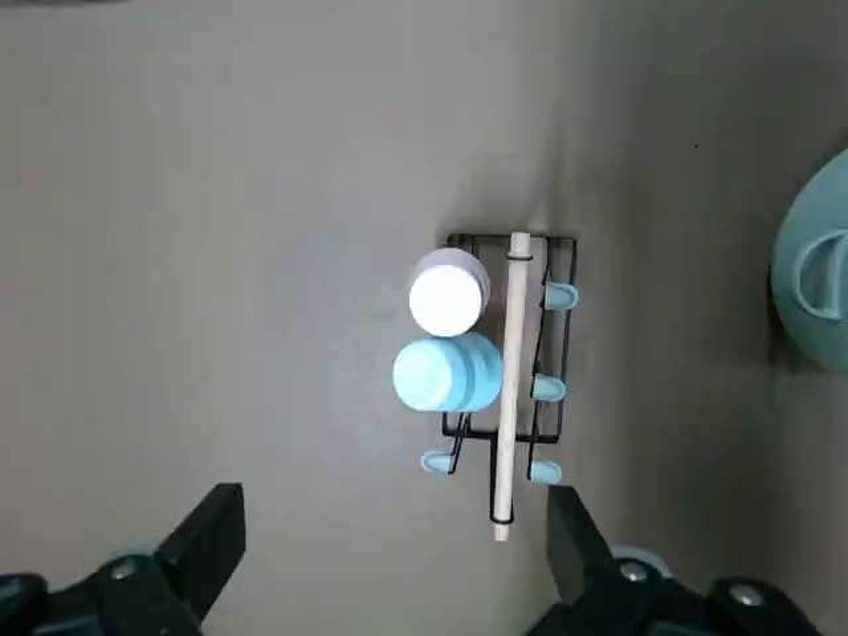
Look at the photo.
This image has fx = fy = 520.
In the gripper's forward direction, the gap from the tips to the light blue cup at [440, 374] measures 25.1 centimetres.
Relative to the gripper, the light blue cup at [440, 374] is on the right.
